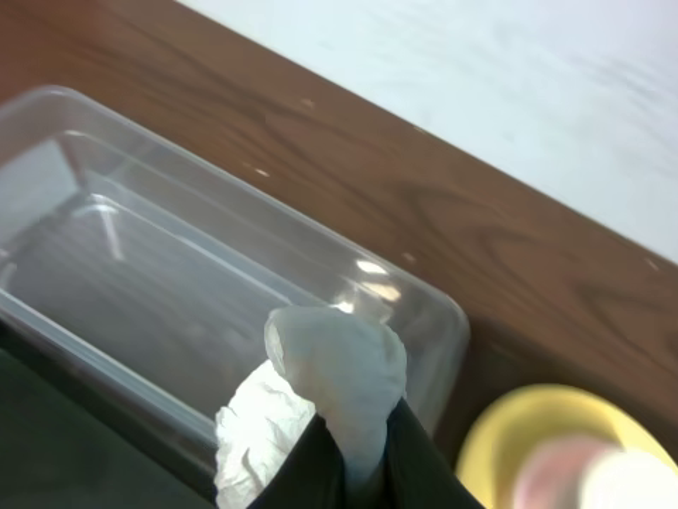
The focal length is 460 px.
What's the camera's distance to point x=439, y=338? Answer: About 27.6cm from the camera.
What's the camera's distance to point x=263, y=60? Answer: About 53.5cm from the camera.
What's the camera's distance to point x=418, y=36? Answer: About 44.0cm from the camera.
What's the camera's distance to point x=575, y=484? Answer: About 24.5cm from the camera.
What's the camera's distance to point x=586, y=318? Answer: About 40.3cm from the camera.
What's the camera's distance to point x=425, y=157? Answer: About 48.7cm from the camera.
